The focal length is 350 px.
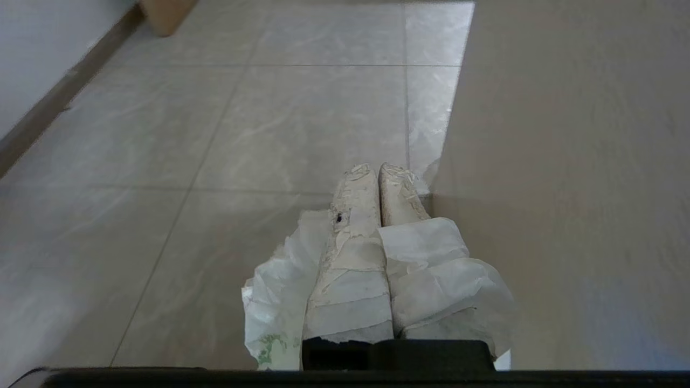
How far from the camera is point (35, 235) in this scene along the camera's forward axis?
91.4 cm

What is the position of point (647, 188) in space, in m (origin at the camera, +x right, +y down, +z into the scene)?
(0.152, -0.005, 0.172)

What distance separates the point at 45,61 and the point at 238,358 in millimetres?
1229

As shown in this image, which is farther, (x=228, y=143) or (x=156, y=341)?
(x=228, y=143)

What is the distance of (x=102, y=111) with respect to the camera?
1.220 metres

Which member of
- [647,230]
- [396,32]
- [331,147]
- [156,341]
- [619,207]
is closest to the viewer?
[647,230]

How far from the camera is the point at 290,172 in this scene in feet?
3.282

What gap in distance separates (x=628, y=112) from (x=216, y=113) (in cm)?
118.4

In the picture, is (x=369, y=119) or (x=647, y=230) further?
(x=369, y=119)

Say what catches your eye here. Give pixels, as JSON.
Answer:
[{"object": "trash bag", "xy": [275, 302]}]

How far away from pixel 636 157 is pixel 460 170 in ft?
1.386

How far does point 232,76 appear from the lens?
131.6cm

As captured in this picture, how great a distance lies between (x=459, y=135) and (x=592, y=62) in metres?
0.401

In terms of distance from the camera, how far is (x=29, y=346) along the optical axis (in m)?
0.740

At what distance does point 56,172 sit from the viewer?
1.053 meters

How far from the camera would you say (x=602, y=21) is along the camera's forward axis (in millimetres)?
212

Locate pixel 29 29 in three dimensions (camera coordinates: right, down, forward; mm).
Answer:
(-1026, -547, 1125)

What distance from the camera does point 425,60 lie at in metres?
1.307
